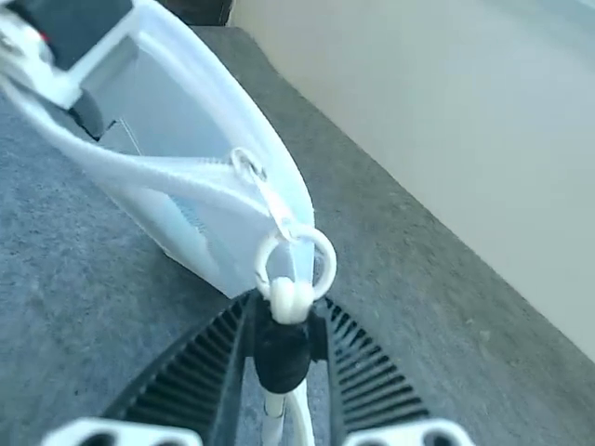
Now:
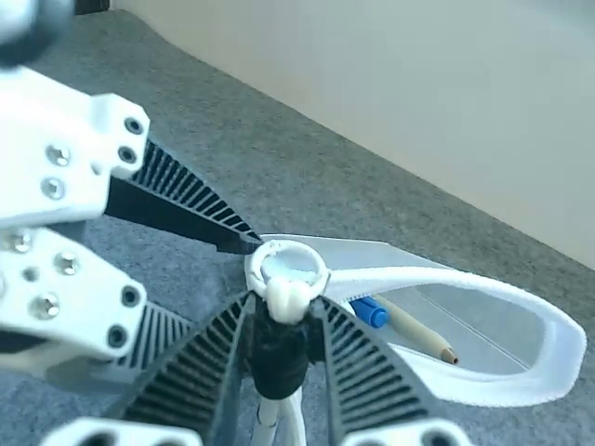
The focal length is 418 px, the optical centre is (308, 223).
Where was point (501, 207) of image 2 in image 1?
out of view
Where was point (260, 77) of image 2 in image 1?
[360, 130]
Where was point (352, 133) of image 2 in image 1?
[445, 215]
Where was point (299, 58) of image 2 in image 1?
[408, 123]
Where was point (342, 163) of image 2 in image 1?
[427, 248]
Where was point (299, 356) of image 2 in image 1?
on the gripper
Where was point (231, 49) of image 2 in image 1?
[337, 95]
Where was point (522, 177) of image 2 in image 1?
out of view
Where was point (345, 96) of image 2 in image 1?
[448, 176]
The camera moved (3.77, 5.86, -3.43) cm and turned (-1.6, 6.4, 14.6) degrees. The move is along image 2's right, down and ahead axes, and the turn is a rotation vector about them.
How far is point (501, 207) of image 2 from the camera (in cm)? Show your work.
Same point in image 1: out of view, so can't triangulate
Depth ~ 46.8 cm
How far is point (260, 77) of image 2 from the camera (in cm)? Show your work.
Same point in image 1: (360, 130)
Lens distortion: small
With the camera's turn undone = (360, 130) rotated by (1.6, -6.4, -14.6) degrees = (287, 114)
Parallax in y = 114 - 77 = 37 px
Pixels from centre = 114 - 223 = -109 px
Depth = (focal length * move down - pixels from centre * move ahead) / parallax = (418 * 5.86 - (-109) * (-3.43)) / 37 = (2449.48 - 373.87) / 37 = 2075.61 / 37 = 56.1 cm
